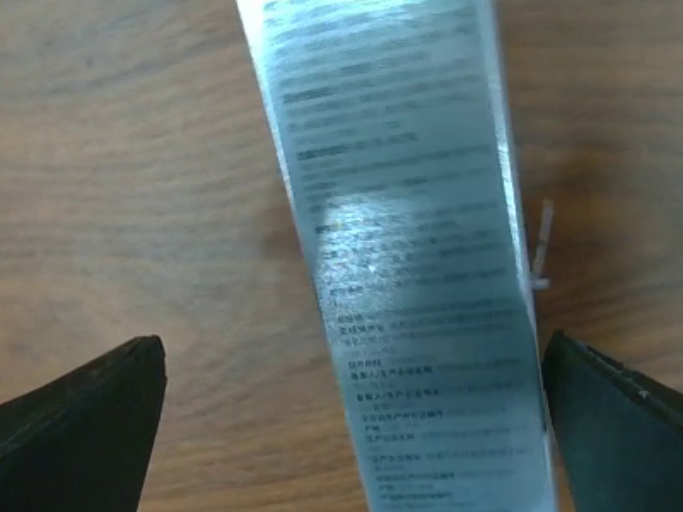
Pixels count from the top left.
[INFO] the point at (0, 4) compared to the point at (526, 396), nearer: The point at (526, 396).
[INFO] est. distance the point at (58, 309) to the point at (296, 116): 11.6 centimeters.
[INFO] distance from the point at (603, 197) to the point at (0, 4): 15.6 centimeters.
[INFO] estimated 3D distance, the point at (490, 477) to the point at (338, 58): 9.2 centimeters.
